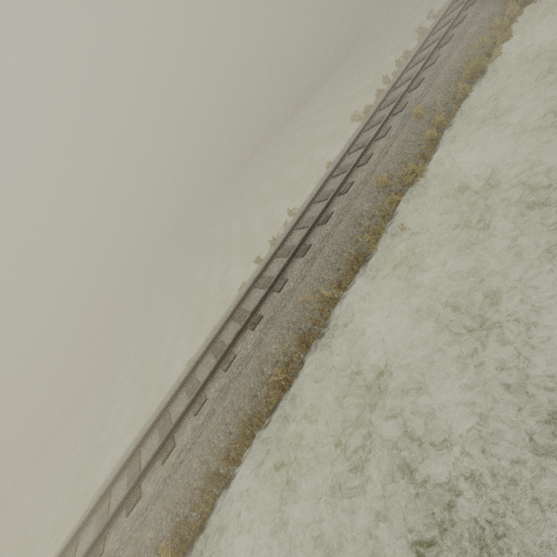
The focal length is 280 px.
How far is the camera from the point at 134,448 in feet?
29.3

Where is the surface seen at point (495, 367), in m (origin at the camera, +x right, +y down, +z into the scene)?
(3.45, 1.42, 4.43)

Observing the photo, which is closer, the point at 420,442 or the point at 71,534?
the point at 420,442

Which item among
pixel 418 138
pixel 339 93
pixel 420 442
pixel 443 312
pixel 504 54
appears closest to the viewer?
pixel 420 442

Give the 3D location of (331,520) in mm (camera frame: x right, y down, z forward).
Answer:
(912, 4184, 4824)

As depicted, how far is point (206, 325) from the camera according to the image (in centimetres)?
1612

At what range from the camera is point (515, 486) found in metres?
3.49

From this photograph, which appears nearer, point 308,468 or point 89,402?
point 308,468

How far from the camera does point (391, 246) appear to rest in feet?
25.9

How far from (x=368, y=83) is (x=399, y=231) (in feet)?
69.7

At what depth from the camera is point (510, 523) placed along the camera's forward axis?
334 centimetres

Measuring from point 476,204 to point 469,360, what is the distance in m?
4.07

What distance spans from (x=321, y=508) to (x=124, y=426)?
590 inches

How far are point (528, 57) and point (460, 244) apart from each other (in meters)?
7.44

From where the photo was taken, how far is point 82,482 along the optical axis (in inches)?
600

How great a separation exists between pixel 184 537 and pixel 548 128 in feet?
40.6

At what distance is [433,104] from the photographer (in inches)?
371

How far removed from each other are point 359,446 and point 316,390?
1.77 metres

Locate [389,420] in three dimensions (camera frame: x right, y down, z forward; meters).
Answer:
(2.05, 2.62, 5.14)

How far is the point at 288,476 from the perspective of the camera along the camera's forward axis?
5.98 m

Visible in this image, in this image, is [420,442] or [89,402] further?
[89,402]

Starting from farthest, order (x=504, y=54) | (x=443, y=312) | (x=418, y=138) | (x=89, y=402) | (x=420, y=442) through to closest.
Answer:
(x=89, y=402) → (x=504, y=54) → (x=418, y=138) → (x=443, y=312) → (x=420, y=442)
